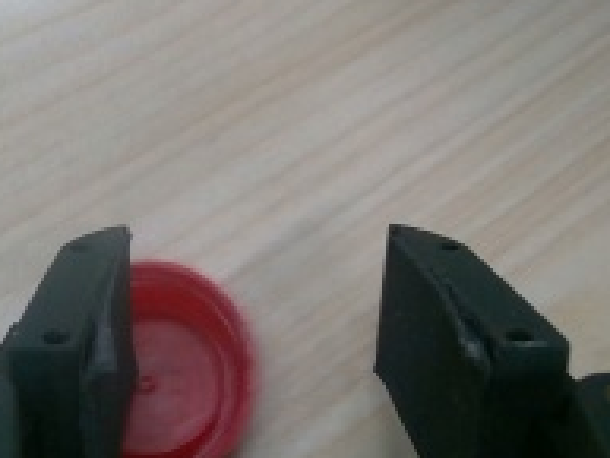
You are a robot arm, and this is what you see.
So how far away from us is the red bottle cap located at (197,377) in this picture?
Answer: 9.1 centimetres or so.
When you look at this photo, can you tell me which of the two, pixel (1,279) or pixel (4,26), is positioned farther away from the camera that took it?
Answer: I'd go with pixel (4,26).
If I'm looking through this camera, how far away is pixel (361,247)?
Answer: The depth is 12.8 centimetres.
